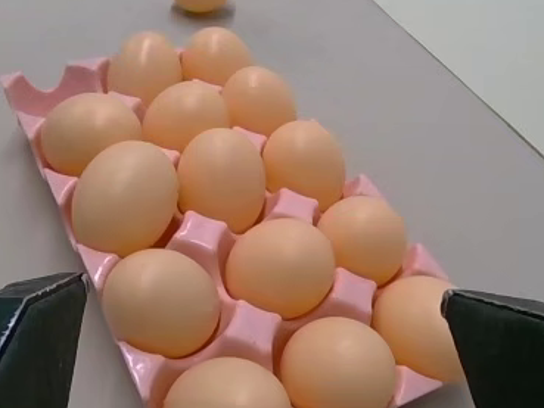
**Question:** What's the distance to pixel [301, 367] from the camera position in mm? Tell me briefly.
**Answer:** 204 mm from the camera.

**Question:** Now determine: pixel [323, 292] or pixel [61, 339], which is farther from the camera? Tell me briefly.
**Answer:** Pixel [323, 292] is further away.

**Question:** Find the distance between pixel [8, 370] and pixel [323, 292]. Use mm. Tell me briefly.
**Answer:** Looks like 172 mm.

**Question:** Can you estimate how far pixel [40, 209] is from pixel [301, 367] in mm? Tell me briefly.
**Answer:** I get 160 mm.

